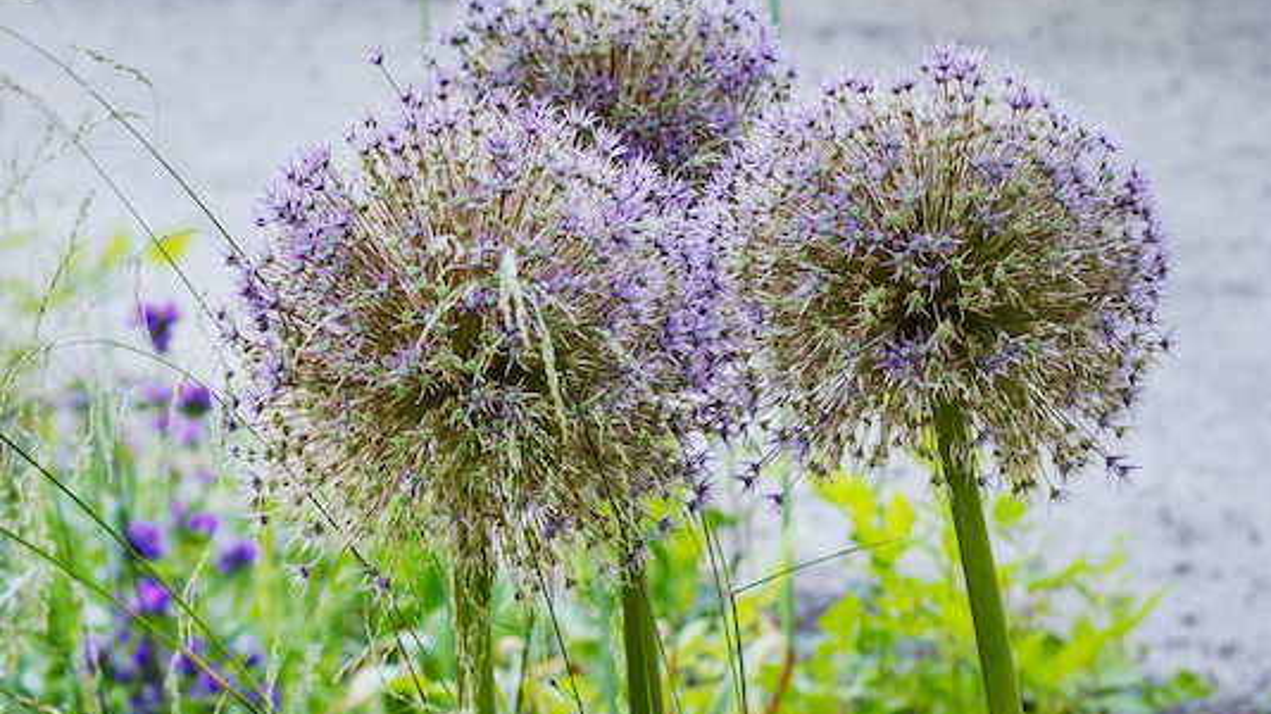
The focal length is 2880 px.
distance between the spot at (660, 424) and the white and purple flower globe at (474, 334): 5.7 cm
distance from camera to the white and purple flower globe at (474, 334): 76.9 cm
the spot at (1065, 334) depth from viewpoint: 81.3 cm
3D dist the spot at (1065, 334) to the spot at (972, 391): 3.7 cm
